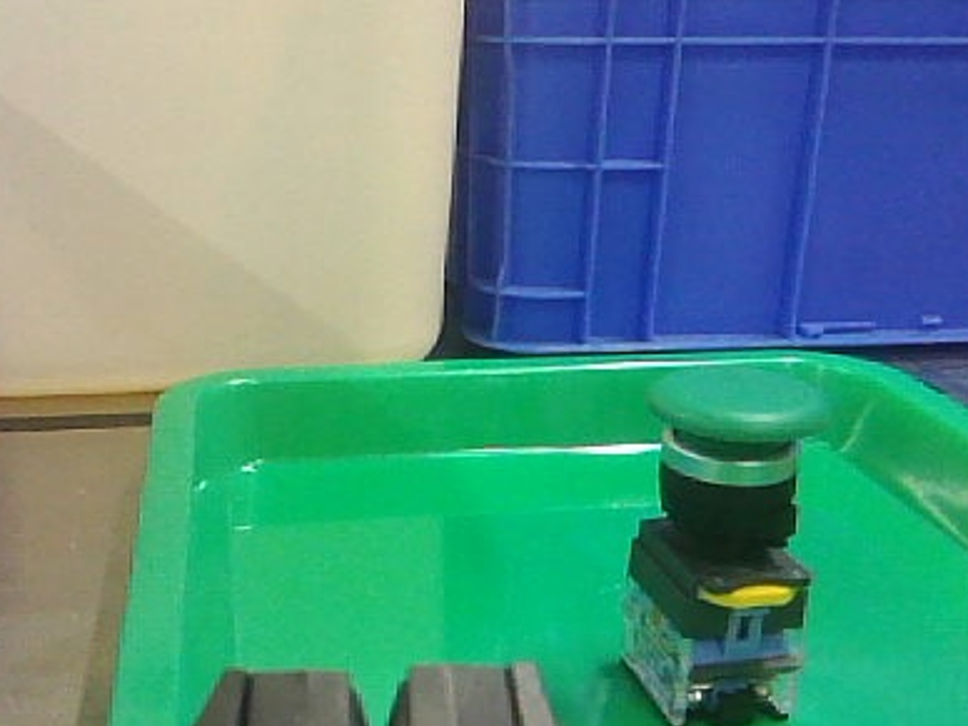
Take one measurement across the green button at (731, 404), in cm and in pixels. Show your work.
Actual span ~ 3.5 cm
Edge pixels: (652, 404), (827, 404)
Span in pixels = 827 - 652 = 175 px
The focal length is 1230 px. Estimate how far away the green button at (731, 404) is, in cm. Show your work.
Distance = focal length * actual span / span in pixels = 1230 * 3.5 / 175 = 24.6 cm
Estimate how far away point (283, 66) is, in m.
0.450
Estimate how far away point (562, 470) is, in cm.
42.2
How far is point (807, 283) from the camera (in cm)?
54.2
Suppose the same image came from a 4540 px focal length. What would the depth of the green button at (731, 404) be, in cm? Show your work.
Distance = focal length * actual span / span in pixels = 4540 * 3.5 / 175 = 90.8 cm
